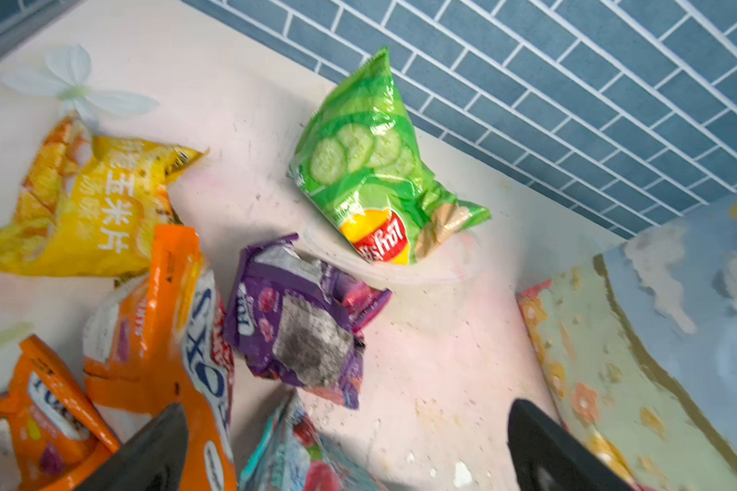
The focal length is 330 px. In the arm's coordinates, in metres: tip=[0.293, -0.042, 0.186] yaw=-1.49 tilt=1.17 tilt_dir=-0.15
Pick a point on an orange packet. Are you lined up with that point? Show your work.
Orange packet: at (174, 328)
Going straight down, the gripper lands at: (225, 448)
Offset right in the image ≈ -0.051 m
Offset up in the image ≈ 0.033 m
Image right, in the arm's axes = (cos(yaw), sin(yaw)) = (cos(-1.49), sin(-1.49)) = (0.081, -0.997)
Image up, in the arm's axes = (-sin(yaw), cos(yaw)) = (0.997, 0.081)
Move = offset right × image right + offset up × image up = -0.051 × (0.081, -0.997) + 0.033 × (0.997, 0.081) = (0.029, 0.054) m
Target = tip + move = (0.293, -0.042) + (0.029, 0.054) = (0.322, 0.012) m
Distance to move = √(0.029² + 0.054²) = 0.061 m
Lined up (within 0.02 m)? 0.061 ≥ 0.02, so no
